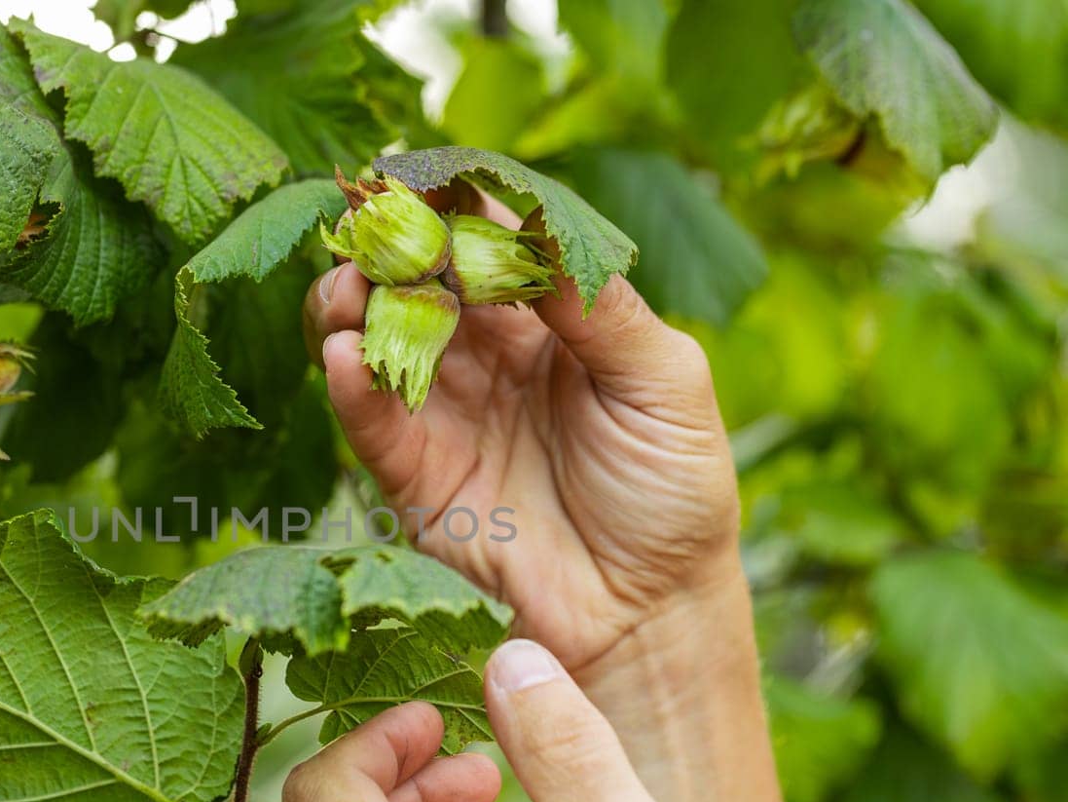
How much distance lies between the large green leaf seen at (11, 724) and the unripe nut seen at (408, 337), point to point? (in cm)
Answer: around 14.3 centimetres
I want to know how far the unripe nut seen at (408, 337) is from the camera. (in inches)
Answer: around 19.5 inches
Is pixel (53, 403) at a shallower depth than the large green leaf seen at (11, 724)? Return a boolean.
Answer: false
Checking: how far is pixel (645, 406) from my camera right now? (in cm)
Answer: around 59.0 centimetres
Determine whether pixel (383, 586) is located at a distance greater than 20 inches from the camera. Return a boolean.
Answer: false
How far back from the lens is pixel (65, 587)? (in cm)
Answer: around 50.0 centimetres
